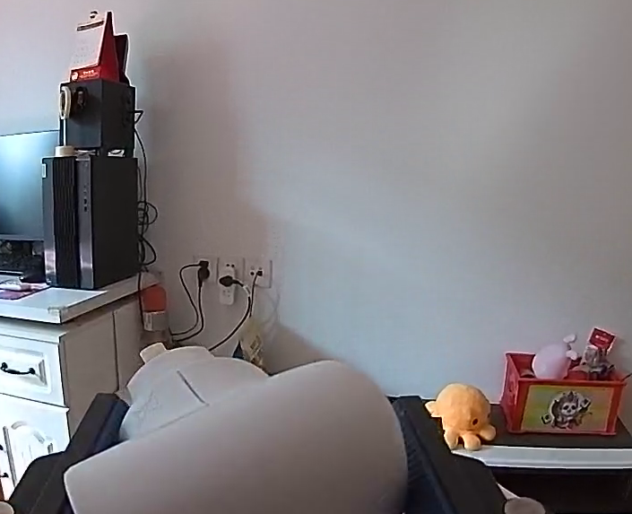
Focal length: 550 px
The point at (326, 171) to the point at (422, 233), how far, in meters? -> 0.330
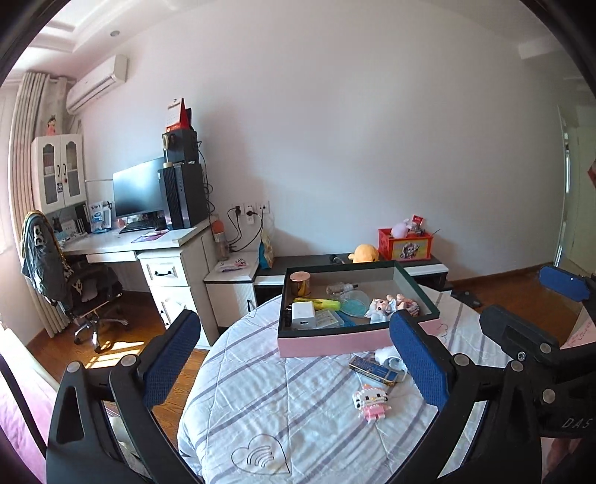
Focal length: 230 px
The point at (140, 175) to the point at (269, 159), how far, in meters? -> 0.911
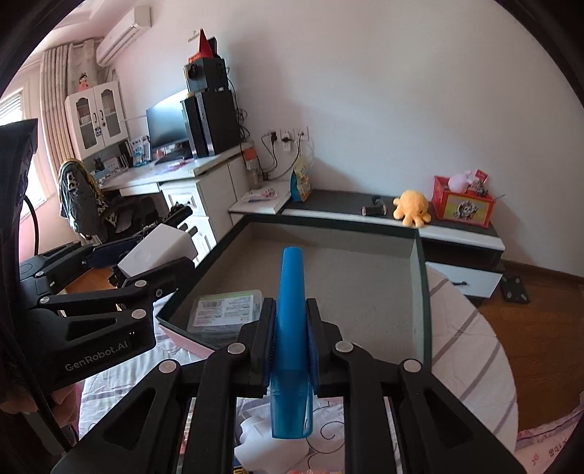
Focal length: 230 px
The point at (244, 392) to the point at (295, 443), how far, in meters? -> 0.132
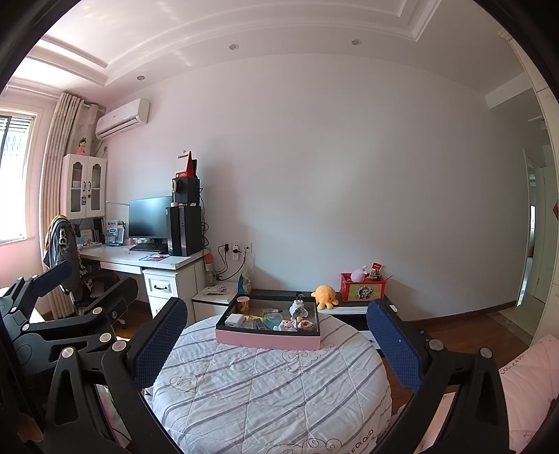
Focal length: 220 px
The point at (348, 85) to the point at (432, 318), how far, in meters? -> 2.342
